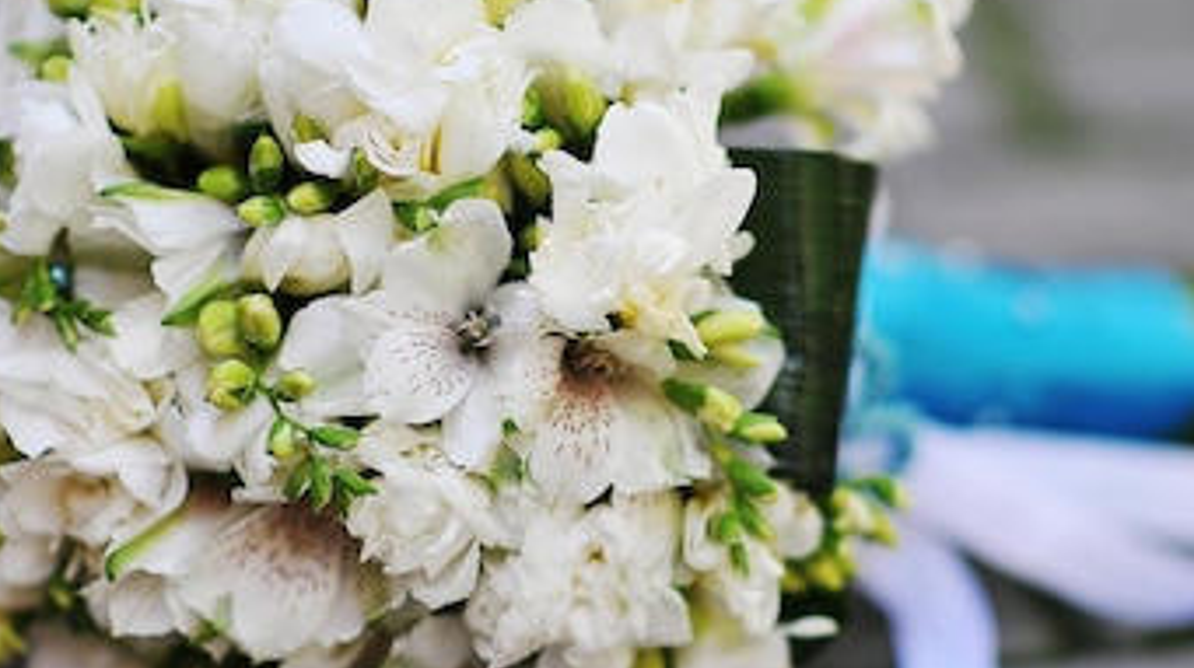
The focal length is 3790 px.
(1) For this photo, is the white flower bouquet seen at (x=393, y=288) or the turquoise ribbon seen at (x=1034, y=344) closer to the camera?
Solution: The white flower bouquet
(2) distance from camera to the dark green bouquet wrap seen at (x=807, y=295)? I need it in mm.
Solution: Around 737mm
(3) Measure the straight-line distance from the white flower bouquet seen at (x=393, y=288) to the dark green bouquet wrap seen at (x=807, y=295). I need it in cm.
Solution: Around 8.6cm
